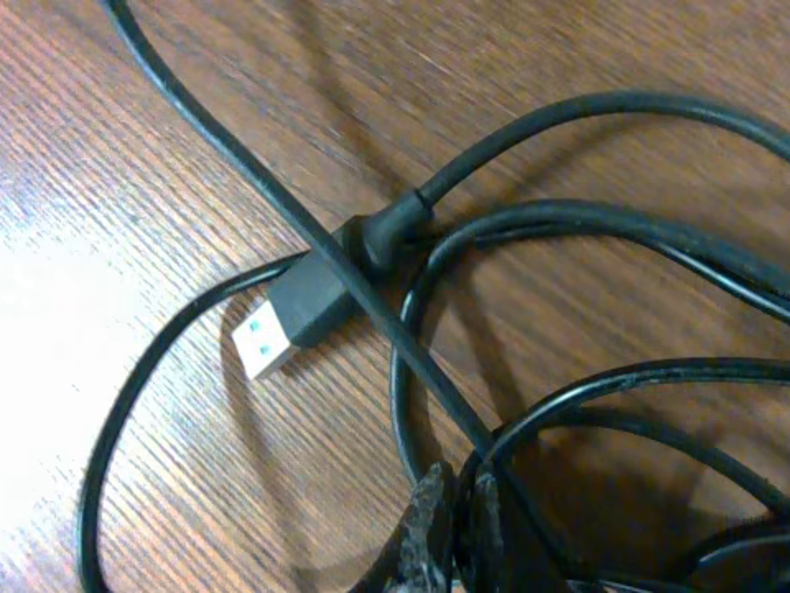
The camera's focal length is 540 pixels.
Give the horizontal offset in the image from the fingertips to the plug at column 308, row 305.
Approximately 3.2 cm left.

What is the depth gap between the gripper fingertips and the plug at column 308, row 305, along the approach direction only?
Roughly 2.2 cm.

how much up/down does the arm need to go, in the gripper frame, to face the plug at column 308, row 305 straight on
A correction of 2.6 cm up.

